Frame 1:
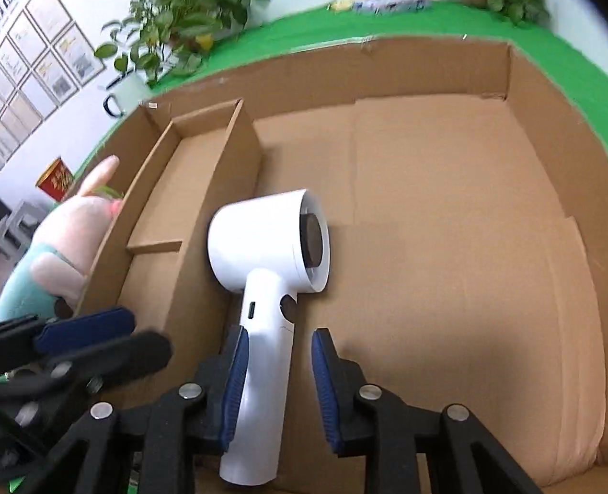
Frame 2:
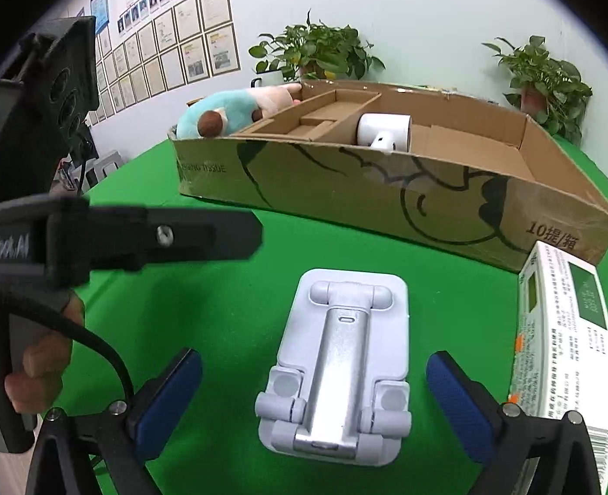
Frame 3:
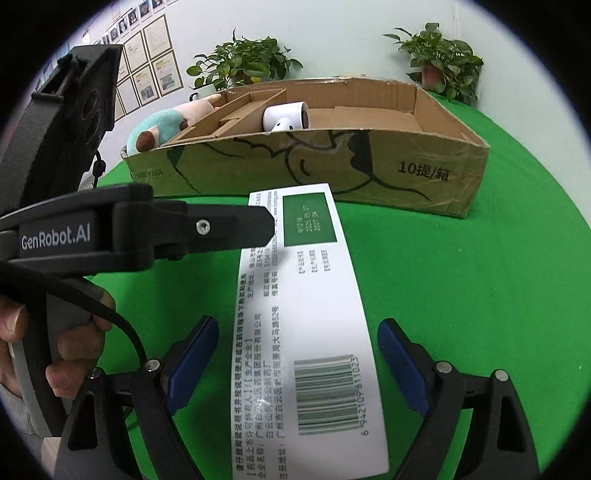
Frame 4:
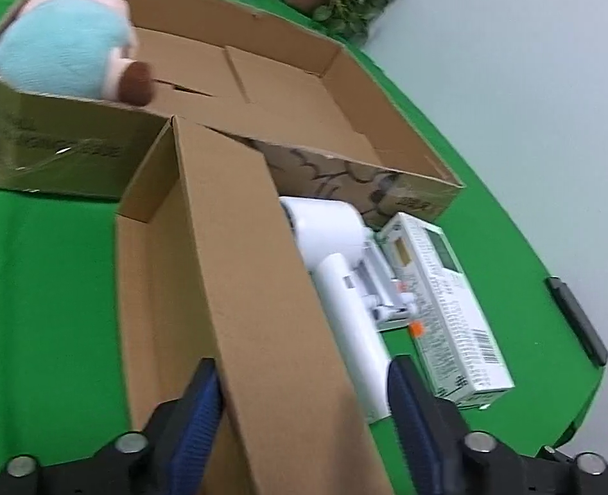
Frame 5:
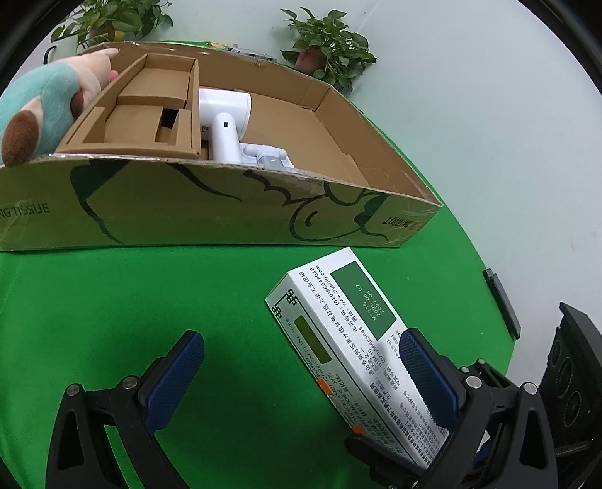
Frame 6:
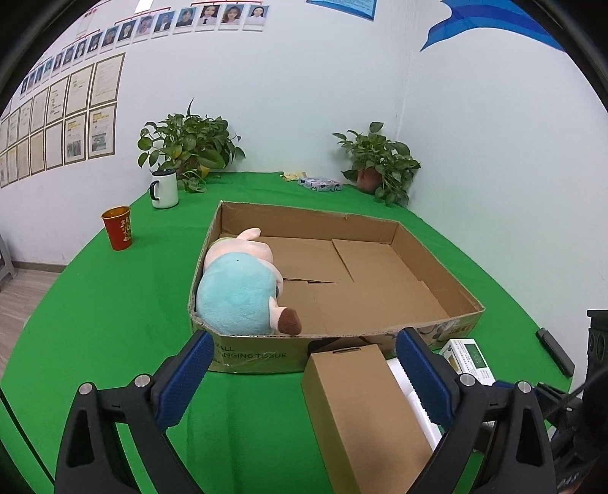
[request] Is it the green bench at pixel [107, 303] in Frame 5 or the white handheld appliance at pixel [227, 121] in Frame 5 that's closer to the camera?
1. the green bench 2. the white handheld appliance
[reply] 1.
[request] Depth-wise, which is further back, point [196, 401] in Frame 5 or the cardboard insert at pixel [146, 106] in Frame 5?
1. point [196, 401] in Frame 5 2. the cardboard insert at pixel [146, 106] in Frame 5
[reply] 2.
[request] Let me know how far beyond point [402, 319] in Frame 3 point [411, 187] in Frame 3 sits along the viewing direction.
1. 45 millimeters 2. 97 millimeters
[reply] 1.
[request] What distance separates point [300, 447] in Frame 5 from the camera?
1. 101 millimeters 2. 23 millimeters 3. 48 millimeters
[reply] 1.
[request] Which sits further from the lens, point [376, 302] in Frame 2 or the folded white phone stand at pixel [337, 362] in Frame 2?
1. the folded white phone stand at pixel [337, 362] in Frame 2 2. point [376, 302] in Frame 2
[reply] 2.
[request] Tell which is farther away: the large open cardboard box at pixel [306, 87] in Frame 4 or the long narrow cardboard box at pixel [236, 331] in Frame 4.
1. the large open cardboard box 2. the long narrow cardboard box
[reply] 1.
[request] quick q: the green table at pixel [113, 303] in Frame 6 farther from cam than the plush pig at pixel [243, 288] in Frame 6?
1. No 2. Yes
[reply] 2.
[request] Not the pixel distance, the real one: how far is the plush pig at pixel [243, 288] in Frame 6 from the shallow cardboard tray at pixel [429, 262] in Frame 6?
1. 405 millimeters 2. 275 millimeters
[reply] 1.
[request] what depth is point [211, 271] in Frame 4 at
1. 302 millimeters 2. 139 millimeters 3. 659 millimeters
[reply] 2.
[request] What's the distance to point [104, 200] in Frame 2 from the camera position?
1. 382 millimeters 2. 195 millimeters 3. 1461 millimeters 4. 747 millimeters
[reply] 1.
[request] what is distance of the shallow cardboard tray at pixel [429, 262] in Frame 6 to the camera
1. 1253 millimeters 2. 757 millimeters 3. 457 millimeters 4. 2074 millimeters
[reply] 3.
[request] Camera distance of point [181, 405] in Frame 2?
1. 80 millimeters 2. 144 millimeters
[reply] 1.
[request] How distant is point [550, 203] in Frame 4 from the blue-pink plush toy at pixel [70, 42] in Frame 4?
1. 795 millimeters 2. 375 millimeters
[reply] 1.
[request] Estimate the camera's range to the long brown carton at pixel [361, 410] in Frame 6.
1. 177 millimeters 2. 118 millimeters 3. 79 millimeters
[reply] 1.
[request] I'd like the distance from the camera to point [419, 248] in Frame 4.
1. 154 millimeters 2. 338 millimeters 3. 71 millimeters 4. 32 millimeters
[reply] 2.
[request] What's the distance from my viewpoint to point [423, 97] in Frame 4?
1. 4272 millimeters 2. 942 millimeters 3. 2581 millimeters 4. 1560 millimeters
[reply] 2.
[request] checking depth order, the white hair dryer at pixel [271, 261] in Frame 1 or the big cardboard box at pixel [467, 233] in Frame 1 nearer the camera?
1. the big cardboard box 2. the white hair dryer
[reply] 2.
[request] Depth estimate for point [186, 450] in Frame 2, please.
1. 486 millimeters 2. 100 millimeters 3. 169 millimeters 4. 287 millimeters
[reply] 2.
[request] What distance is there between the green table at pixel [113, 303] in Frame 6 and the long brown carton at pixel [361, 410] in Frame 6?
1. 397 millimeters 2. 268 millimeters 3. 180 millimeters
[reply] 1.
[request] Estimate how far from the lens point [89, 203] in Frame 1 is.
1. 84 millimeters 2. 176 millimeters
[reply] 2.
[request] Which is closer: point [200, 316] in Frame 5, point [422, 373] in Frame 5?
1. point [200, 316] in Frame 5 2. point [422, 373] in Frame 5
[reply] 2.
